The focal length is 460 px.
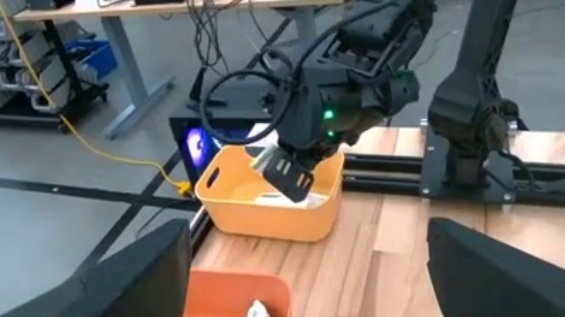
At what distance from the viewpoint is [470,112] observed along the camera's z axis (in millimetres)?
576

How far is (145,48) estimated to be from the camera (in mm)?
3730

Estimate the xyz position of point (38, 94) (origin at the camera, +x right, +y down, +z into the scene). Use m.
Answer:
(-1.489, -0.393, 2.752)

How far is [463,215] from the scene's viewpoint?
0.643m

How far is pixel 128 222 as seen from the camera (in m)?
2.070

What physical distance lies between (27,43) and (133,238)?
1.409 meters

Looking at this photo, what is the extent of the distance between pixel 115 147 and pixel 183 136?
1.349 m

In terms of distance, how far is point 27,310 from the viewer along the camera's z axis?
6.2 cm

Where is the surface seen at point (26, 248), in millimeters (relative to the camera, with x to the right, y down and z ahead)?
(-1159, 406, 2026)

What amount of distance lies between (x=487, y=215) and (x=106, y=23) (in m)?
2.532

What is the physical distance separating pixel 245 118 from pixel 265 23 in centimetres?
225.9

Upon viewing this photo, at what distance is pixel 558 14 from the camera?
309.5 cm

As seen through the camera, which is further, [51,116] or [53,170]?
[51,116]

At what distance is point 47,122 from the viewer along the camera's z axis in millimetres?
2840

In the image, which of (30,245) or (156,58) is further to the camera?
(156,58)

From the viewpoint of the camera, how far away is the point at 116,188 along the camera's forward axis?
2292mm

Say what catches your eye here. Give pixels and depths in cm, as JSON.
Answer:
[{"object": "pale packet", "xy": [266, 160], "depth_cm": 51.9}]

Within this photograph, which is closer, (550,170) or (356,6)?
(356,6)
